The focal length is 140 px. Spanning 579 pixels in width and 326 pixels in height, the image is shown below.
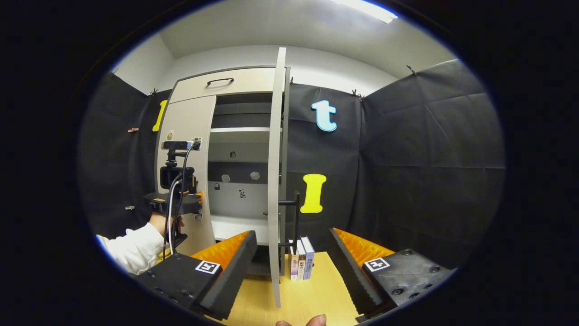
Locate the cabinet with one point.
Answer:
(221, 83)

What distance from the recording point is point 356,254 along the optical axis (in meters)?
0.077

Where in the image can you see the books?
(301,265)

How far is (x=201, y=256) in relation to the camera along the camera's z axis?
0.219 feet

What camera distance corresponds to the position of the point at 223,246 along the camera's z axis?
93 millimetres

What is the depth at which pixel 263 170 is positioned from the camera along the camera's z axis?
638 mm

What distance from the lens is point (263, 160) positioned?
25.46 inches
